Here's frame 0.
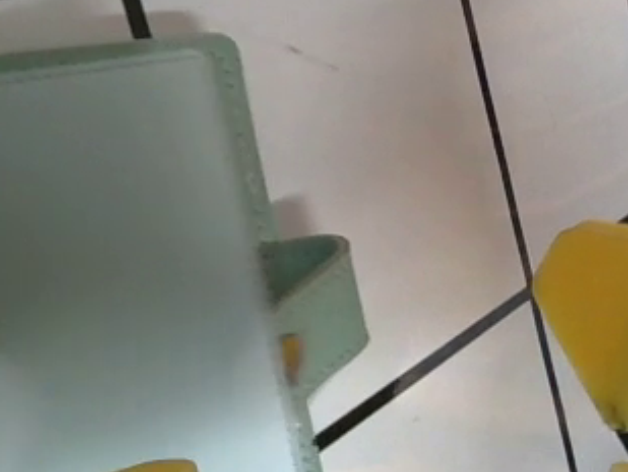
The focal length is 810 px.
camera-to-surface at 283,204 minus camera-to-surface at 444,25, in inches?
-1.5 in
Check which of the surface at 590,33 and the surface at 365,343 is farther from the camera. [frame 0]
the surface at 590,33
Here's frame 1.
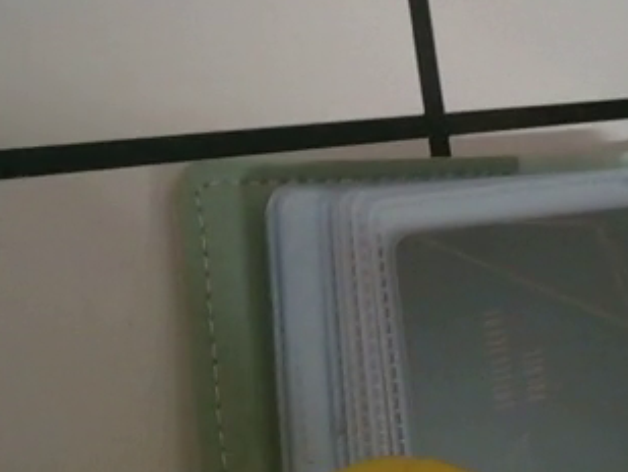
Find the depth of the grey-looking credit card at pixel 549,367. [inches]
4.9 in
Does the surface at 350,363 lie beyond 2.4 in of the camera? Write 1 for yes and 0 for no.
1
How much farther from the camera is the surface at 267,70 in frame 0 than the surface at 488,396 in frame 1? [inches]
1.9 in
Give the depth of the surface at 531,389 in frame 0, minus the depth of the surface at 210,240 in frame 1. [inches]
4.3 in
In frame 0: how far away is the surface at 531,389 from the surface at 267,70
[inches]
4.7 in
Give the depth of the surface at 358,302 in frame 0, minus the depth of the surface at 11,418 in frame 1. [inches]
2.6 in
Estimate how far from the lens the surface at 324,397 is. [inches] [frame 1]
4.5 in
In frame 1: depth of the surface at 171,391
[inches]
4.5 in
